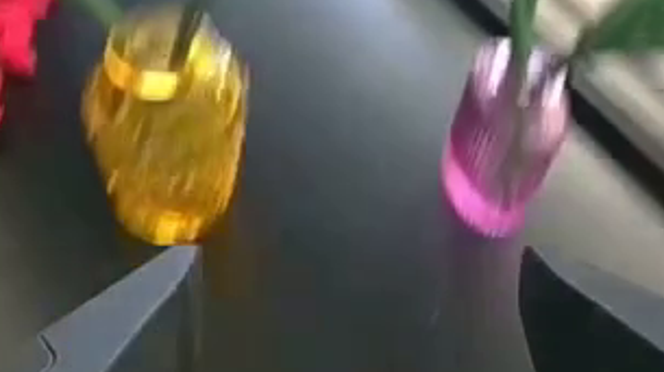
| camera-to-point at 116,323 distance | 3.1 in. |
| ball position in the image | Ball not visible. |
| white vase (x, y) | Not in view. |
